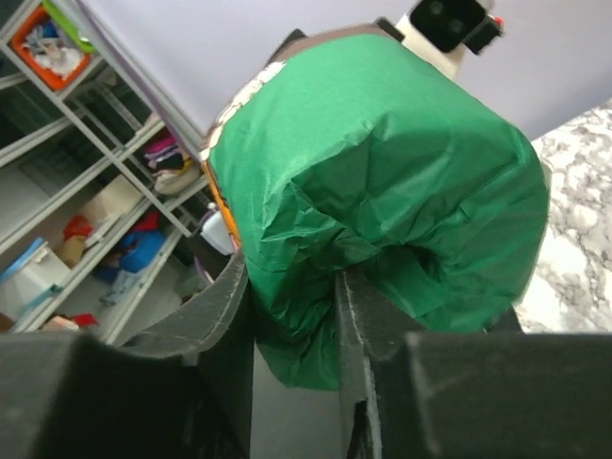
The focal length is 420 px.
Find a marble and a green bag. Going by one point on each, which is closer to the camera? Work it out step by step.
Marble: at (591, 285), depth ≈ 40.5 cm
Green bag: at (351, 156), depth ≈ 10.4 cm
Compare the depths: 10.4 < 40.5
Closer to the camera: green bag
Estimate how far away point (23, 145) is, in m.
2.091
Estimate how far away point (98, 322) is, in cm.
217.0
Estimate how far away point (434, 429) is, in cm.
3.1
